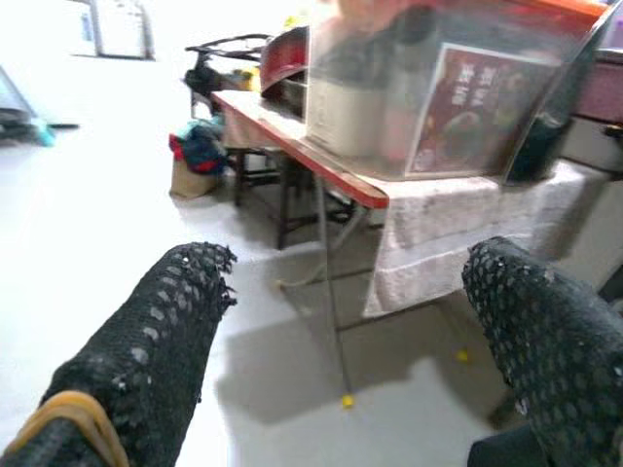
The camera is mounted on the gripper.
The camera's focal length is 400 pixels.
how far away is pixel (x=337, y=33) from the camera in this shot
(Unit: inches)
About 26.8 inches.
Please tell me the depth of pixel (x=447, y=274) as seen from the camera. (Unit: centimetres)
It's 74.0 centimetres away.
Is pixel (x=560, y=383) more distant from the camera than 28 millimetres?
Yes
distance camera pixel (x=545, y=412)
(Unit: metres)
I'd say 0.070 metres.
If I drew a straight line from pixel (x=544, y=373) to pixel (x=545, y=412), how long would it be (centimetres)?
Approximately 0.7 centimetres.
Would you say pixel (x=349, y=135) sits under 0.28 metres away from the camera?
No
